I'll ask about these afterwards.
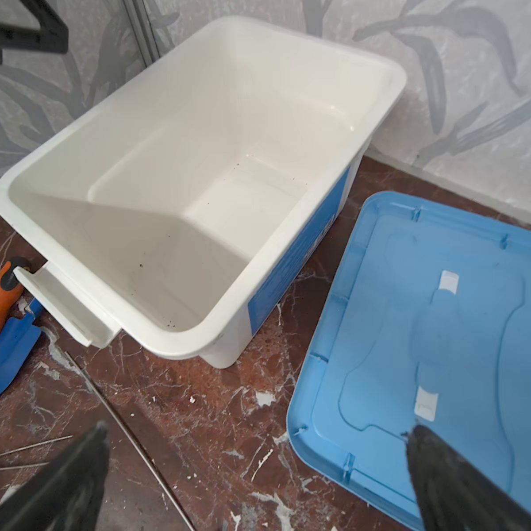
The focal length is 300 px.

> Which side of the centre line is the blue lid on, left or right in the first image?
right
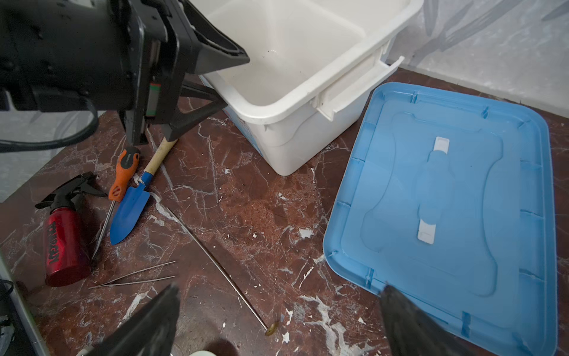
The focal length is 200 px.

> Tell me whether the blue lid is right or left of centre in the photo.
right
